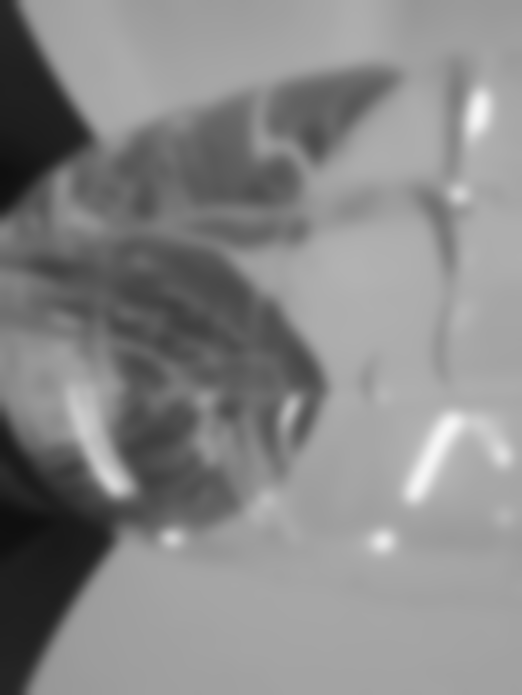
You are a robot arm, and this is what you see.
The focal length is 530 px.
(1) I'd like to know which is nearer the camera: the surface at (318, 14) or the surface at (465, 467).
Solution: surface at (318, 14)
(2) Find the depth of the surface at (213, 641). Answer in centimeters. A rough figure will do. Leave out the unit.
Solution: 33
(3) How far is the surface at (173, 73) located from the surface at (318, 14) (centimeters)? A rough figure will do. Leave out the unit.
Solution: 7
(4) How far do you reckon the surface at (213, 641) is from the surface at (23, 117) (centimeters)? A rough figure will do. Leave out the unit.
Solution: 33
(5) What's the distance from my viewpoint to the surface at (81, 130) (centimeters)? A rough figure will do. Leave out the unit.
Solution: 8
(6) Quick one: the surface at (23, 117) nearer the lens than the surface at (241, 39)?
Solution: yes
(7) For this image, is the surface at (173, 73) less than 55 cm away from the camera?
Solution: yes
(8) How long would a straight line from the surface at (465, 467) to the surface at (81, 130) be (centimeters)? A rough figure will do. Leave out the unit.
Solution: 32
